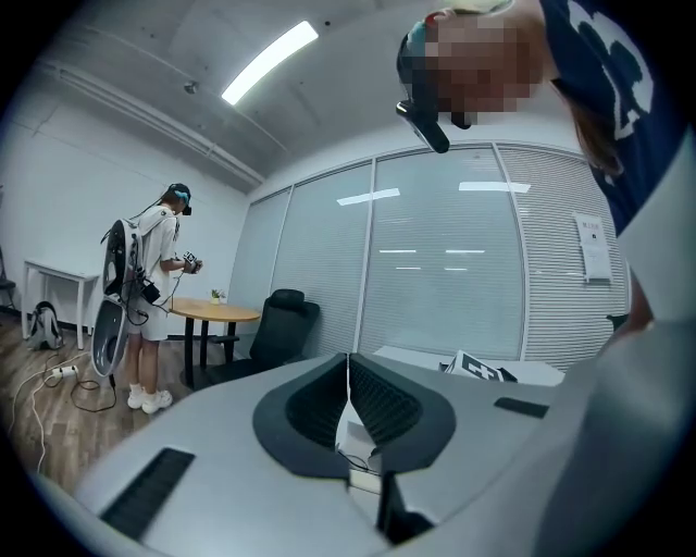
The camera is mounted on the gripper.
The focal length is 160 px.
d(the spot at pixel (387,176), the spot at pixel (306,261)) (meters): 1.07
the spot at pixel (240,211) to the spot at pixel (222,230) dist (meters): 0.48
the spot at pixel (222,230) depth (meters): 2.19
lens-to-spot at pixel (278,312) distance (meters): 1.33
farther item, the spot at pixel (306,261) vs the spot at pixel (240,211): spot at pixel (240,211)
